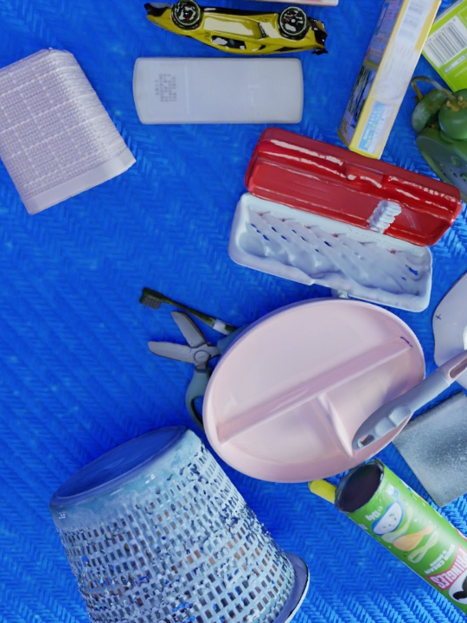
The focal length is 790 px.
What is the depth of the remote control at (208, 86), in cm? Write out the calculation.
Opposite edges: (133, 90), (303, 90)
True size across the view: about 15.3 cm
Size in pixels = 303 - 133 = 170 px
Distance = focal length * true size / size in pixels = 790 * 15.3 / 170 = 71.1 cm
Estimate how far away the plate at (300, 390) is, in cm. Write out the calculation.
Opposite edges: (209, 379), (422, 379)
True size across the view: about 21.5 cm
Size in pixels = 422 - 209 = 213 px
Distance = focal length * true size / size in pixels = 790 * 21.5 / 213 = 79.7 cm
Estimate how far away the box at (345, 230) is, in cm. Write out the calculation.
Opposite edges: (249, 161), (452, 225)
True size across the view: about 19.6 cm
Size in pixels = sqrt((452 - 249)^2 + (225 - 161)^2) = 213 px
Distance = focal length * true size / size in pixels = 790 * 19.6 / 213 = 72.7 cm
